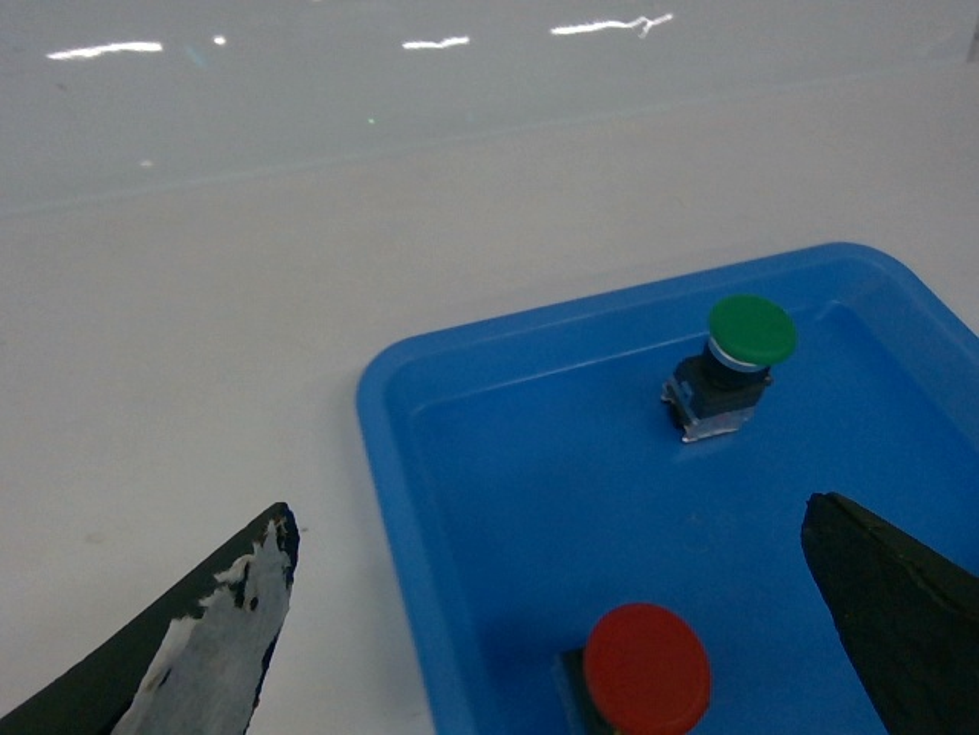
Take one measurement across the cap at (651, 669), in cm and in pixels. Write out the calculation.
True size ≈ 3.9 cm
Endpoints: (583, 669), (710, 669)
Apparent size = 710 - 583 = 127 px
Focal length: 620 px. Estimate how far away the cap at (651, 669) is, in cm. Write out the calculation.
Distance = focal length * true size / apparent size = 620 * 3.9 / 127 = 19.0 cm
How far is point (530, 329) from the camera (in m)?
0.320
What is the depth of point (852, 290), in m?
0.383
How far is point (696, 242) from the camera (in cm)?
42.0
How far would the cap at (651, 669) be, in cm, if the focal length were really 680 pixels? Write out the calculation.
Distance = focal length * true size / apparent size = 680 * 3.9 / 127 = 20.9 cm
